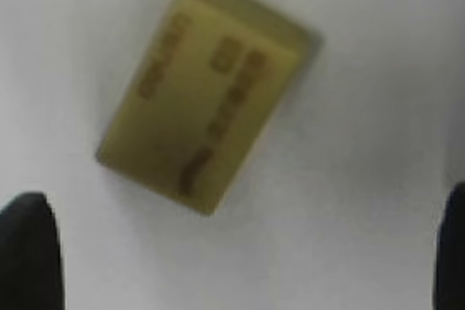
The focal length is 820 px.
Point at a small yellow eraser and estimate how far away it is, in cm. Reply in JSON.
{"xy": [208, 87], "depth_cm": 11.8}
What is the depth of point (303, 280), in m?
0.13
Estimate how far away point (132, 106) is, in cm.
12.0
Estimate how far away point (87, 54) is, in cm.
12.1
